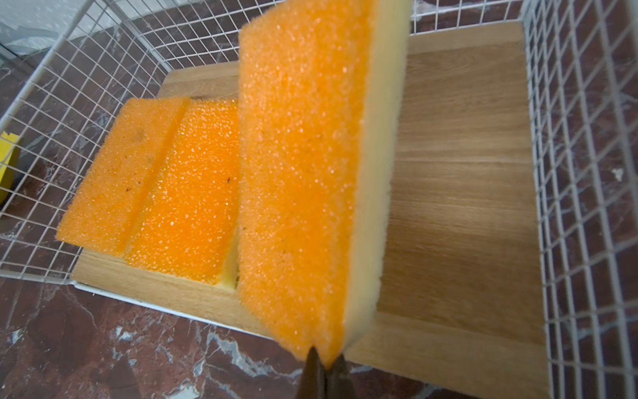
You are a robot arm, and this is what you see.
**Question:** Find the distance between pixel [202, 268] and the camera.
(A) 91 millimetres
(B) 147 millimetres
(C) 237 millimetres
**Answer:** (B) 147 millimetres

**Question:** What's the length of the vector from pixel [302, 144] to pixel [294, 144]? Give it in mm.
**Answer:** 5 millimetres

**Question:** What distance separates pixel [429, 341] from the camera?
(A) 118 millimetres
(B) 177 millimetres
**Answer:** (A) 118 millimetres

